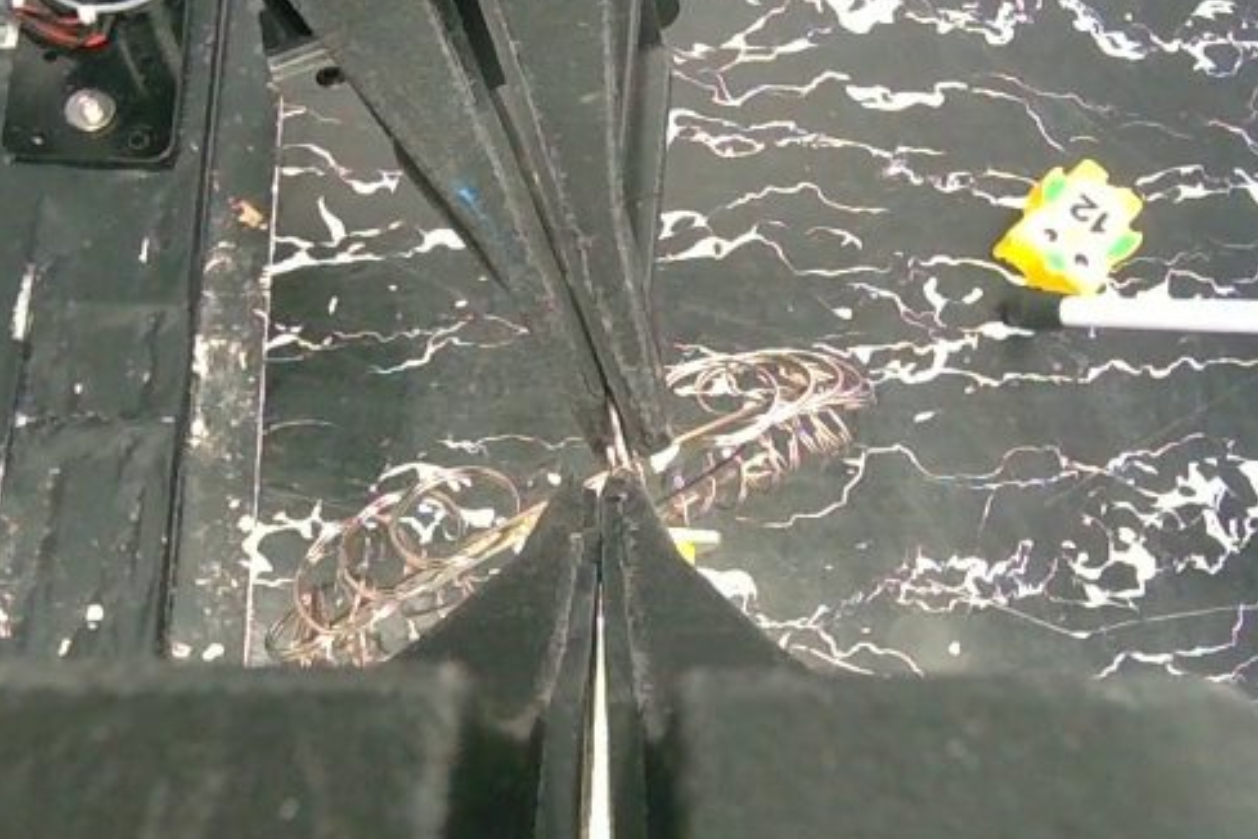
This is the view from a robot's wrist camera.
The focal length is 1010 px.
Do you know how wide the yellow numbered cube at (1071, 238) is? Tell me briefly.
=> Probably around 52 millimetres.
From the camera, how far is the yellow numbered cube at (1071, 238)? Tell me briefly.
=> Depth: 483 millimetres.
